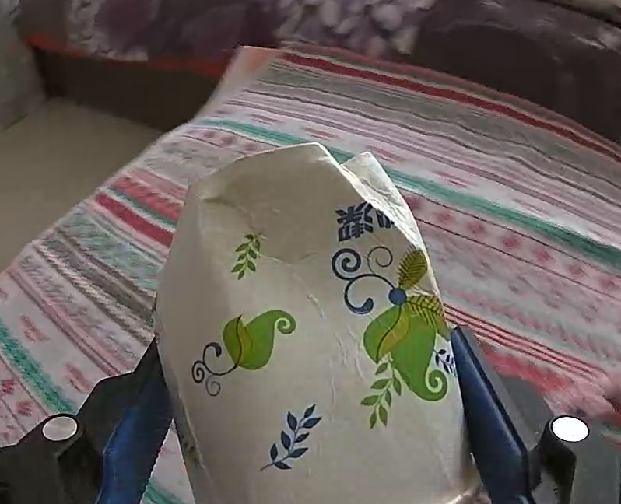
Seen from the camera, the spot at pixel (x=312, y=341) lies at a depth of 9cm.
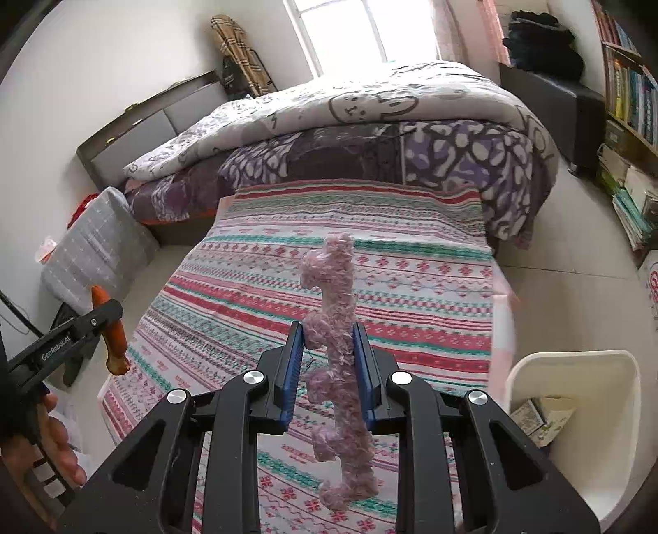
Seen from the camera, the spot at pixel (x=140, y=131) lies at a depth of 126cm.
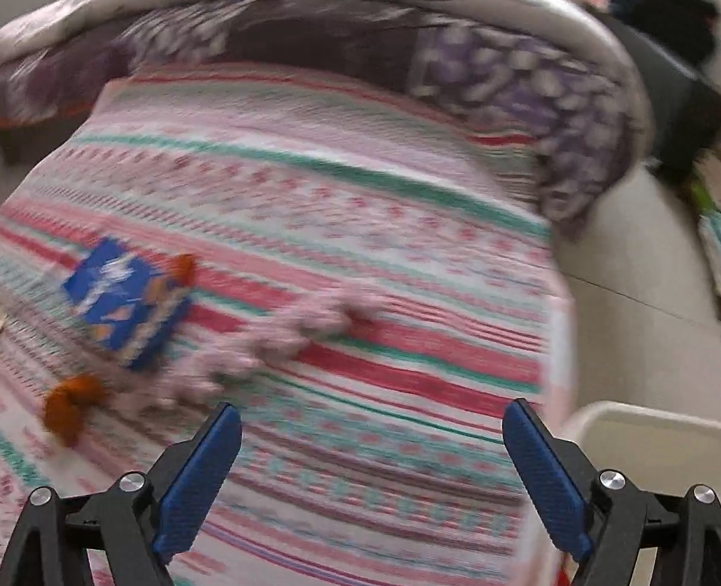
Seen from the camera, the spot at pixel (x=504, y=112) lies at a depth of 37cm.
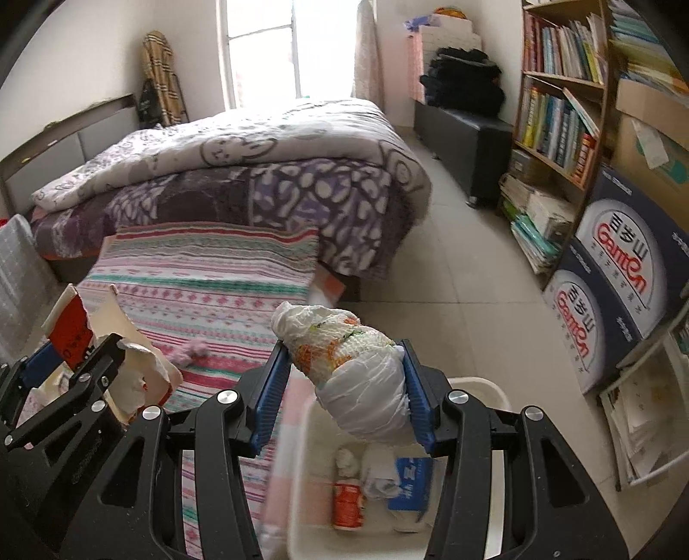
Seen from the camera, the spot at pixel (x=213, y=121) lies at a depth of 126cm.
